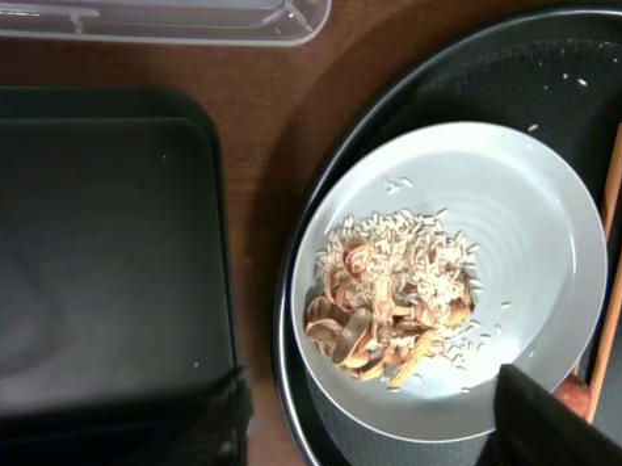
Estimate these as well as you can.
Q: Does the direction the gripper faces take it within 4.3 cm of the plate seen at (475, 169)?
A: nope
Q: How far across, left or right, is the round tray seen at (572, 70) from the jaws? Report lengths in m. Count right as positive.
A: +0.115
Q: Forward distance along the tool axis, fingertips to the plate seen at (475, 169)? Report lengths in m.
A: 0.163
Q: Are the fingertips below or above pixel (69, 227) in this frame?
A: below
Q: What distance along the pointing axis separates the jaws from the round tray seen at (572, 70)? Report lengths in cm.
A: 19.4
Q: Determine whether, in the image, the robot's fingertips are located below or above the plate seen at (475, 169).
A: below
